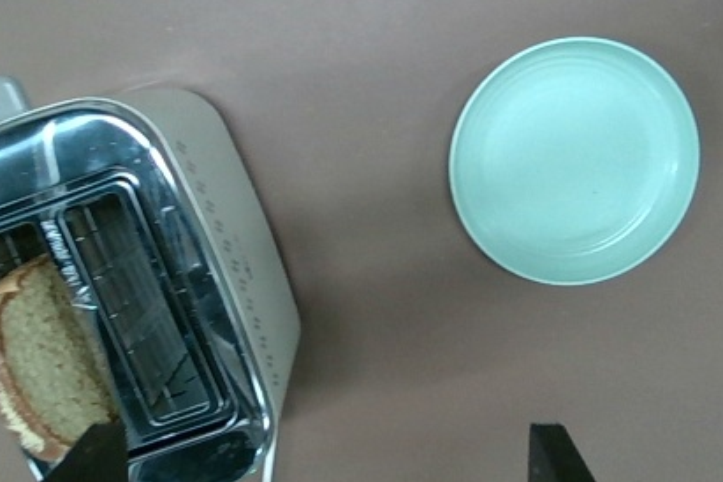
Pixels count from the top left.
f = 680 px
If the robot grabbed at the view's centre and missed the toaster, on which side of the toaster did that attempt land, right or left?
right
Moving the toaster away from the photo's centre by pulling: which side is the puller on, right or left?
left
